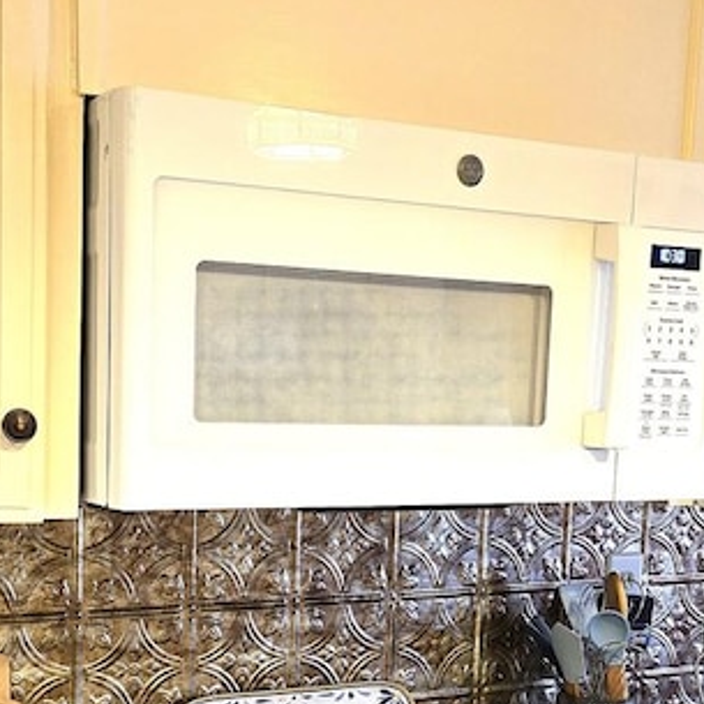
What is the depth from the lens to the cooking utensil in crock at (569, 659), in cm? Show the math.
Edges: (561, 622), (578, 689)
Real span across the line of sight ≈ 9.6 cm
Span in the image = √((578 − 561)² + (689 − 622)²) = 69 px
Focal length ≈ 1290 px
Distance from the camera = focal length × real span / span in the image = 1290 × 9.6 / 69 = 179.5 cm
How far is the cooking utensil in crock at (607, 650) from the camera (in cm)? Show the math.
Edges: (609, 610), (608, 699)
Real span across the line of sight ≈ 12.7 cm
Span in the image = √((609 − 608)² + (699 − 610)²) = 89 px
Distance from the camera = focal length × real span / span in the image = 1290 × 12.7 / 89 = 184.1 cm
